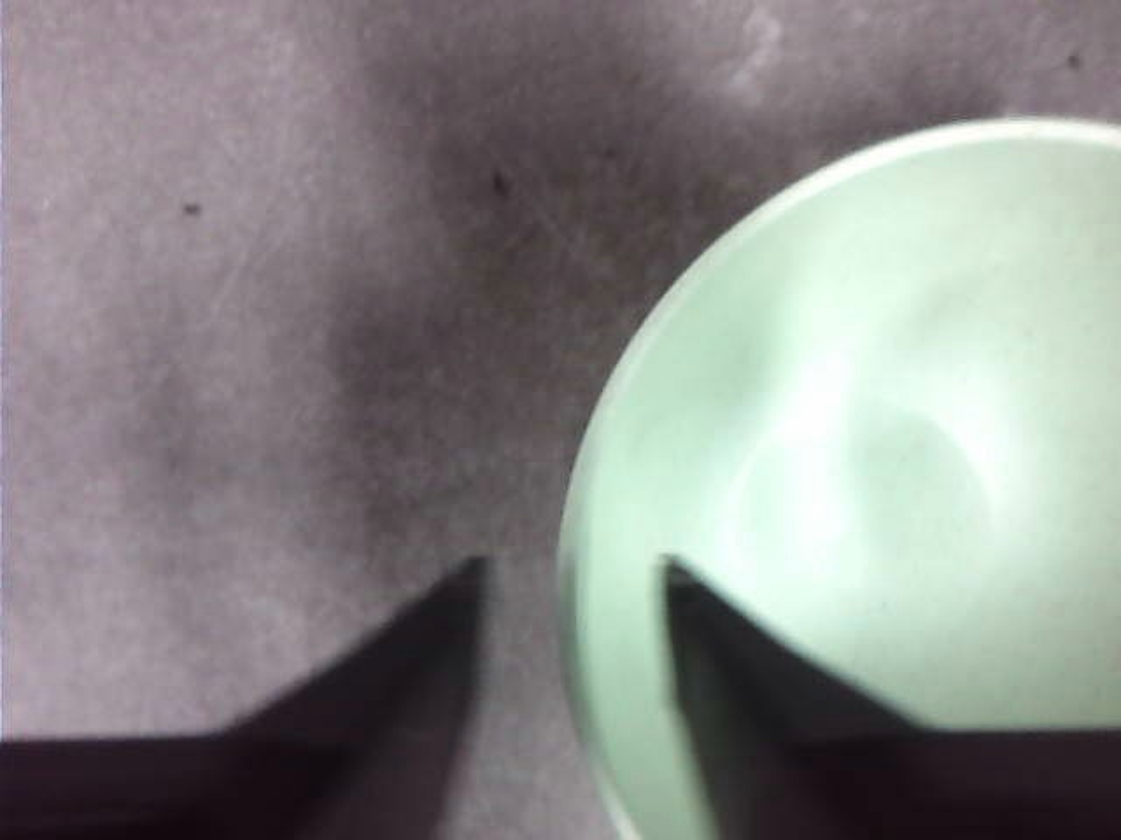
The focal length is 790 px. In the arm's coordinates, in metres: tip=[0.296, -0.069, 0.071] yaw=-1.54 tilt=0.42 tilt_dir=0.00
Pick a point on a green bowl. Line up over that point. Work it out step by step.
Green bowl: at (862, 415)
Spot straight below the gripper: (573, 581)
Error right in the image: about 0.069 m
Error up in the image: about 0.031 m
Image right, in the arm's axes = (cos(yaw), sin(yaw)) = (cos(-1.54), sin(-1.54)) = (0.031, -1.000)
Image up, in the arm's axes = (-sin(yaw), cos(yaw)) = (1.000, 0.031)
Move = error right * image right + error up * image up = 0.069 * (0.031, -1.000) + 0.031 * (1.000, 0.031) = (0.033, -0.068) m
New position = tip + move = (0.296, -0.069) + (0.033, -0.068) = (0.329, -0.137) m
Length of the move = sqrt(0.033^2 + (-0.068)^2) = 0.076 m
Already lined up (within 0.02 m)? 0.076 >= 0.02, so no
